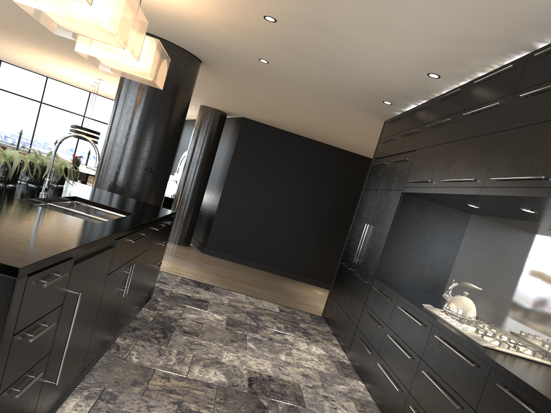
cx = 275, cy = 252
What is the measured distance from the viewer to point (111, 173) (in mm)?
5249

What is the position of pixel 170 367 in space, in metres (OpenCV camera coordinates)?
(-0.68, 0.75, 3.09)

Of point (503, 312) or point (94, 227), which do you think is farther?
point (503, 312)

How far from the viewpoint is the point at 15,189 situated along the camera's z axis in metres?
2.77

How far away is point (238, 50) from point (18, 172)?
263 cm

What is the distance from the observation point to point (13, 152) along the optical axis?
278 centimetres

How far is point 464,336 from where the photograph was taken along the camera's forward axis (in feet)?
8.80

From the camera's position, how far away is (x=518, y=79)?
112 inches

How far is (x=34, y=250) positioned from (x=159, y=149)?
406cm

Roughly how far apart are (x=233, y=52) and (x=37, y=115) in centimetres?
1011

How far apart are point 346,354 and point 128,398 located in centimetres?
255

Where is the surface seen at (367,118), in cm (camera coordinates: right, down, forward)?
(115, -167, 593)

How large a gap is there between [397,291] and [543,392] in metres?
1.91

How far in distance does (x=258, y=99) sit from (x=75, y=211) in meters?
4.52

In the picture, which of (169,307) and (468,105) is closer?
(468,105)

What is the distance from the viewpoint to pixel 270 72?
5132 millimetres

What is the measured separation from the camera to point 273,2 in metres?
3.26

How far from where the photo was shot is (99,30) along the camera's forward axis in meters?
2.68

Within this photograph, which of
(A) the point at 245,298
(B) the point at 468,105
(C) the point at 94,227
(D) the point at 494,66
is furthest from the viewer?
(A) the point at 245,298

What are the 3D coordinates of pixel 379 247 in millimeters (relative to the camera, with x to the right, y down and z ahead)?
(985, -41, 4495)

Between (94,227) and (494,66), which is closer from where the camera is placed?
(94,227)

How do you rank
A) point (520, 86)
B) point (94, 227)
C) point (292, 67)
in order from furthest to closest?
point (292, 67) → point (520, 86) → point (94, 227)

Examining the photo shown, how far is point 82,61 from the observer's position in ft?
27.2
